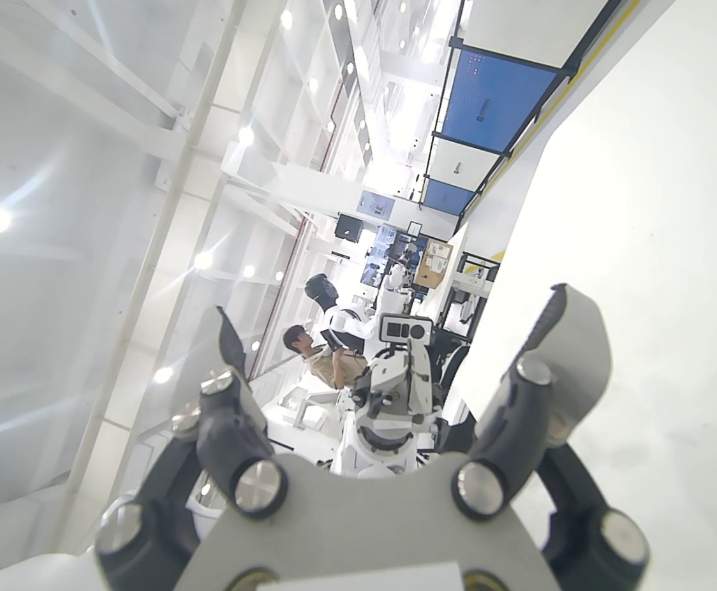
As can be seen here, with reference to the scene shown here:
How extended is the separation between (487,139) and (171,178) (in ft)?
11.990

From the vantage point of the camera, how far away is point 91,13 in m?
2.461

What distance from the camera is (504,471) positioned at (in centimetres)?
6.2

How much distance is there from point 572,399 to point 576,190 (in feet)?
1.322

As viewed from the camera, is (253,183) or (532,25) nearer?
(532,25)

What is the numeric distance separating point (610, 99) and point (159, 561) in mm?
557

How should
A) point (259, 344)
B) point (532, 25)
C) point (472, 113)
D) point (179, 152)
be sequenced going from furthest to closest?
point (259, 344) > point (179, 152) > point (472, 113) > point (532, 25)

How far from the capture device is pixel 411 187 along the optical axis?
5220 mm

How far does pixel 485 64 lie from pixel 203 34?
3111 millimetres

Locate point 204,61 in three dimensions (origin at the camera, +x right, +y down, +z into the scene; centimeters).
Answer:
(-173.9, -270.8, 341.5)

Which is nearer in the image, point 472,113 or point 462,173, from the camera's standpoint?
point 472,113

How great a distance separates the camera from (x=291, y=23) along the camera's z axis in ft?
12.210

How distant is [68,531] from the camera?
3797 millimetres

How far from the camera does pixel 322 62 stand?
438.0cm

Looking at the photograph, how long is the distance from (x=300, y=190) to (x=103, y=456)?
13.153 ft

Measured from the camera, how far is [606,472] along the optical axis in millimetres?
197

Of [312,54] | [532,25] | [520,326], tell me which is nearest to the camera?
[520,326]

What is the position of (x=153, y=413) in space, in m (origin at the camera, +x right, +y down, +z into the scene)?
(-2.674, 1.554, 4.212)

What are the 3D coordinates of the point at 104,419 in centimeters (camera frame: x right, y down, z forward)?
(-293.1, 144.9, 379.5)

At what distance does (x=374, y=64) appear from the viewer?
4.801 m

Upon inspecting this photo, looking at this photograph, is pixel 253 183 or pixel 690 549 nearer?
pixel 690 549

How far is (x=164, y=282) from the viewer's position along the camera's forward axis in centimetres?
368.8

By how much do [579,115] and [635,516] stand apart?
20.72 inches
